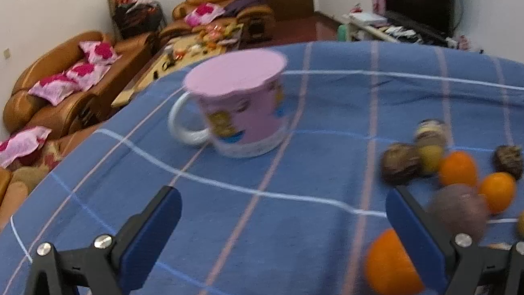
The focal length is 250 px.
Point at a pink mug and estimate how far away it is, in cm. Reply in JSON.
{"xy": [237, 90], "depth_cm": 19.7}
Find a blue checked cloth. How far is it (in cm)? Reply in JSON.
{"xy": [257, 274], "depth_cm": 13.9}
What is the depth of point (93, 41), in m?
2.433
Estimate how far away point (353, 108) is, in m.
0.281
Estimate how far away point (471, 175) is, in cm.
15.4
